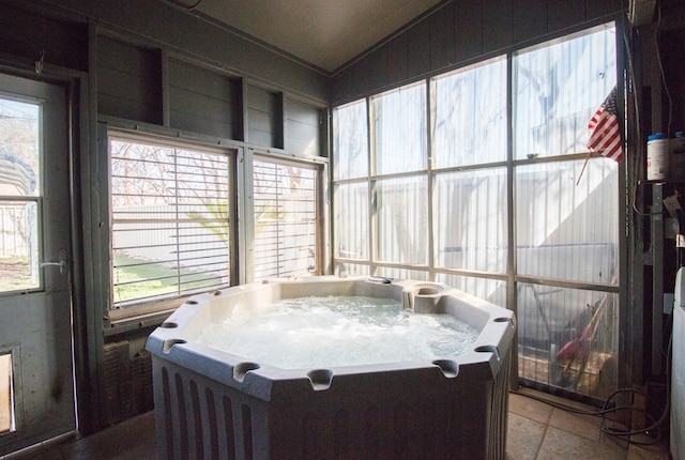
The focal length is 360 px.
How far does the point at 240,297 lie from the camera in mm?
2463

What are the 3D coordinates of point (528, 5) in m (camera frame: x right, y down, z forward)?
(1.24, -1.49, 2.38)

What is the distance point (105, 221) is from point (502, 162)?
2.62m

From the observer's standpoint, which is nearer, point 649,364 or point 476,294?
point 649,364

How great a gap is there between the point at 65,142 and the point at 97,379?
136 cm

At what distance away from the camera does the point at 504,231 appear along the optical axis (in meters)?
2.58

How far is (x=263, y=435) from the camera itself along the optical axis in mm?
1089

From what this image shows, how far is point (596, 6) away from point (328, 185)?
2.41m

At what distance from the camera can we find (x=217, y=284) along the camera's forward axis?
2.80m

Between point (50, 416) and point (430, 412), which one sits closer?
point (430, 412)

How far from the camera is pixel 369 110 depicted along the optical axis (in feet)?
10.9

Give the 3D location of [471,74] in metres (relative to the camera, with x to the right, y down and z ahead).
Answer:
(0.98, -1.18, 2.71)

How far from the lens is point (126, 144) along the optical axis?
2.27 meters

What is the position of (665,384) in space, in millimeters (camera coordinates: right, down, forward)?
(1765, 846, 1954)

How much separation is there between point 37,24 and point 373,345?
8.08ft

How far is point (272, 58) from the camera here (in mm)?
3053

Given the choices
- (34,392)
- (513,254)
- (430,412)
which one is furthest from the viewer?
(513,254)

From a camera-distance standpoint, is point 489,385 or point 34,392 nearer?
point 489,385

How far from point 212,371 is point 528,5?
2844 mm

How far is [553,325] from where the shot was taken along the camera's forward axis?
2.40 m

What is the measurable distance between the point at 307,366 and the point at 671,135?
2.29 meters

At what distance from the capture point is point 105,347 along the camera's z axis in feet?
6.93

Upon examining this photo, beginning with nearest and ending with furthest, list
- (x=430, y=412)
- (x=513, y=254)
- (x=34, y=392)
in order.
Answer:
(x=430, y=412) < (x=34, y=392) < (x=513, y=254)
